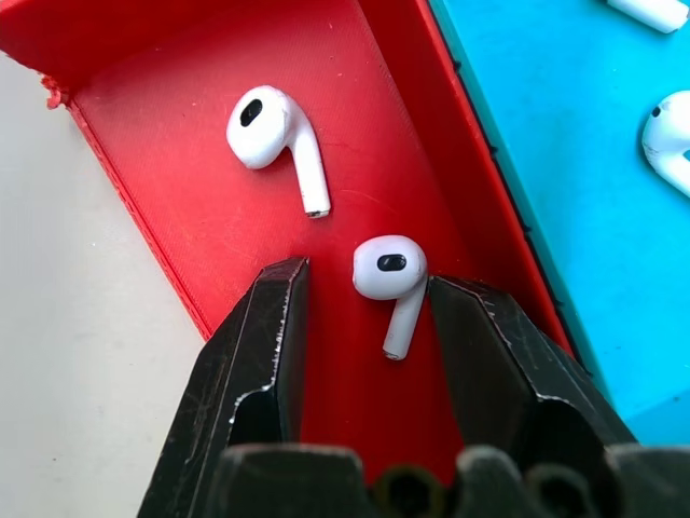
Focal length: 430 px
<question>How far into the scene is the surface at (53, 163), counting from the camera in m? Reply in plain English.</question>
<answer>0.104 m.</answer>
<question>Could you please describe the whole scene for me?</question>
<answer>A black two-jawed gripper reaches into a red open container, with its jaws on either side of a white wireless earbud. Another white earbud lies further up in the same container. To the right is a bright blue area with more white items partly in view, and a plain light grey surface is visible on the left.</answer>
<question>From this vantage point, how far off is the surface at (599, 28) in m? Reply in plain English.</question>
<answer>Roughly 0.102 m from the viewpoint.</answer>
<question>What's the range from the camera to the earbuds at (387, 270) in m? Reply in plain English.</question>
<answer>Maybe 0.099 m.</answer>
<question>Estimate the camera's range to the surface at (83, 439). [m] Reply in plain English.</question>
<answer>Close to 0.111 m.</answer>
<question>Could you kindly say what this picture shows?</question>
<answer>It shows a black gripper positioned around a white earbud in a red container, with another earbud nearby and a blue area holding more white items alongside.</answer>
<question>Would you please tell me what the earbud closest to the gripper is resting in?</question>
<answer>It is resting in the red container, between the gripper's two black jaws.</answer>
